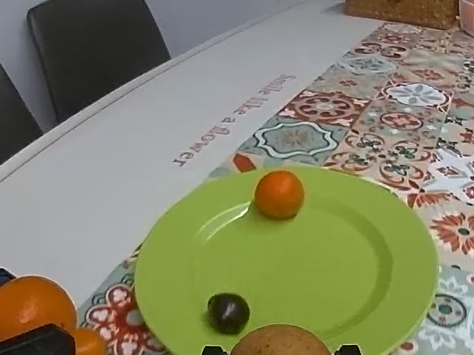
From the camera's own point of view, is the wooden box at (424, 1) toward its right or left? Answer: right
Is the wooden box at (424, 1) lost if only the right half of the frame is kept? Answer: no
